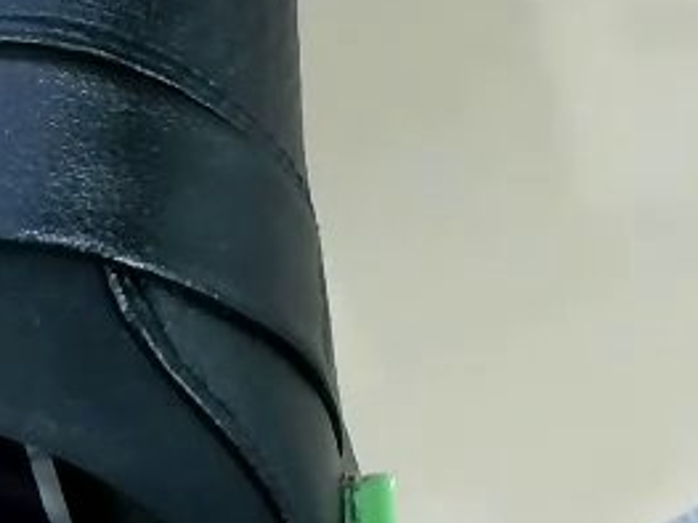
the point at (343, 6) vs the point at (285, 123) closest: The point at (285, 123).
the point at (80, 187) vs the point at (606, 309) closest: The point at (80, 187).
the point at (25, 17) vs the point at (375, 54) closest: The point at (25, 17).
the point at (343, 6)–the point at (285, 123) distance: 21.0 cm.
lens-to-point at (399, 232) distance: 34.2 cm.
